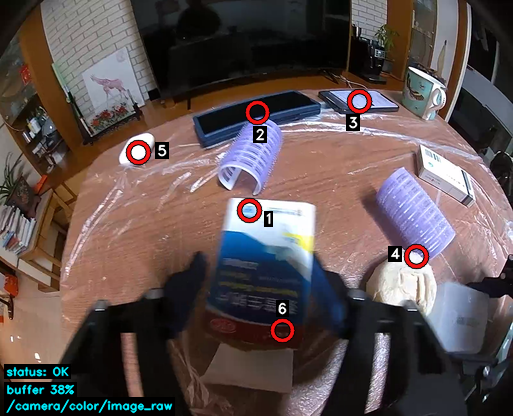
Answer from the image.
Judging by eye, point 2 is 0.217 m from the camera.
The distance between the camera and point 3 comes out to 0.244 m.
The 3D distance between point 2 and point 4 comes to 0.219 m.
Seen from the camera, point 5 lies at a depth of 0.208 m.
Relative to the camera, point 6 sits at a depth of 0.072 m.
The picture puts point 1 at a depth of 0.107 m.
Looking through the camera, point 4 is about 0.100 m away.
